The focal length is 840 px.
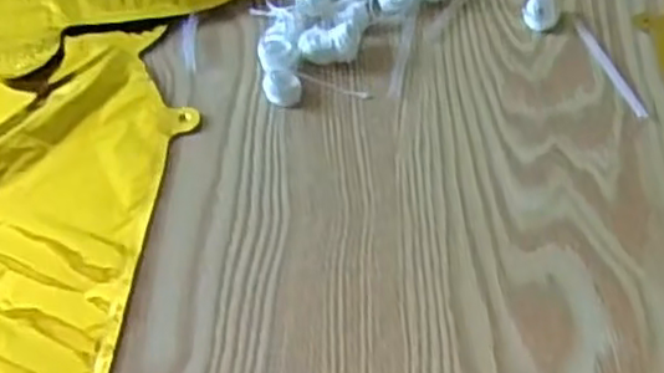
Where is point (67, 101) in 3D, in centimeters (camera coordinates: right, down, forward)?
(-14.1, -4.5, 44.8)

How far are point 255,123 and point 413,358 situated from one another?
0.514 feet

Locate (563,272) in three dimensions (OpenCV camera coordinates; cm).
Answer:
(10.5, 3.9, 38.0)

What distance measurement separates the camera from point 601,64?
46.8cm

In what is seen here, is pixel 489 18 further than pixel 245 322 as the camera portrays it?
Yes

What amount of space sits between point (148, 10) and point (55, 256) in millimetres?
175

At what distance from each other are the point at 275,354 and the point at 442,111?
0.163m

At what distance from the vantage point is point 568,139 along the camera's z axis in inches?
17.01

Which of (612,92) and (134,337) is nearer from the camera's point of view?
(134,337)

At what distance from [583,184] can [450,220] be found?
0.071 metres

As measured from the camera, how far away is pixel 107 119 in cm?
44.1

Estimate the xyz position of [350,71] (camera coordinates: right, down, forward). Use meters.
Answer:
(0.010, -0.064, 0.466)

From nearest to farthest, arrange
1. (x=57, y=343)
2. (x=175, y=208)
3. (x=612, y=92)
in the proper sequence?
(x=57, y=343) < (x=175, y=208) < (x=612, y=92)

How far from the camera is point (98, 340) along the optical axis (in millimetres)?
359

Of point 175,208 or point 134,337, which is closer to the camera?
point 134,337

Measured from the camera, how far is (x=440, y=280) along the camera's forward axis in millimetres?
379

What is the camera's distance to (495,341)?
1.176ft

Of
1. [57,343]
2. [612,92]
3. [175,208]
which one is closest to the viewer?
[57,343]

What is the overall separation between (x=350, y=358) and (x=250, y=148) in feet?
0.428

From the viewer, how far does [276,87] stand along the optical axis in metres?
0.447

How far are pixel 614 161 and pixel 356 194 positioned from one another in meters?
0.132

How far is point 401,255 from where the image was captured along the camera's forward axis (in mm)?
388

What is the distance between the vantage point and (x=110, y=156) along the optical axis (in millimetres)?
427
